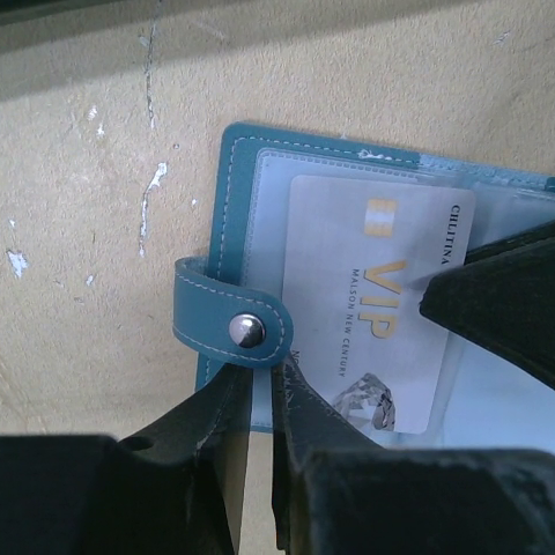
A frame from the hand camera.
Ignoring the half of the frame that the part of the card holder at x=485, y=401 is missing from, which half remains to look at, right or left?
Right
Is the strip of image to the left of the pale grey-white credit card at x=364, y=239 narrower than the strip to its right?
No
